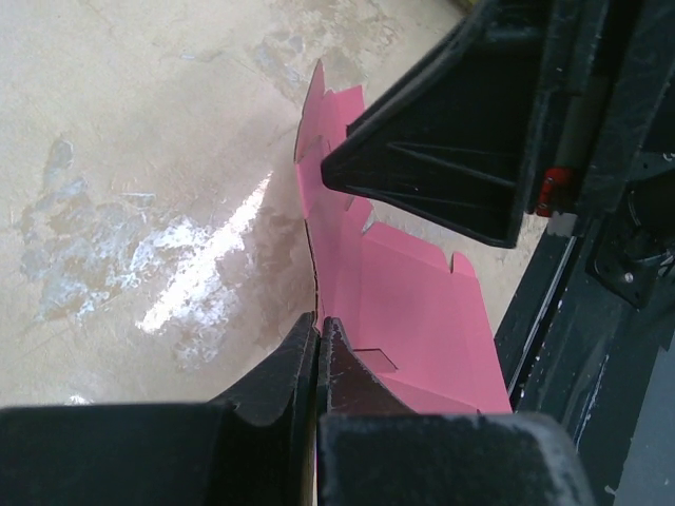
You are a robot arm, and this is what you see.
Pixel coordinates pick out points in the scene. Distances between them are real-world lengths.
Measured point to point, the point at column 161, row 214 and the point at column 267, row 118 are eleven centimetres apart.
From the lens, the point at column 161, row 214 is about twenty-seven centimetres away.
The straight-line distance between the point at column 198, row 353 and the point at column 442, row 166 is twenty centimetres.
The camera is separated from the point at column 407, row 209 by sixteen centimetres.
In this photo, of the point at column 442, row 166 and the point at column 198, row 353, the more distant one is the point at column 198, row 353.
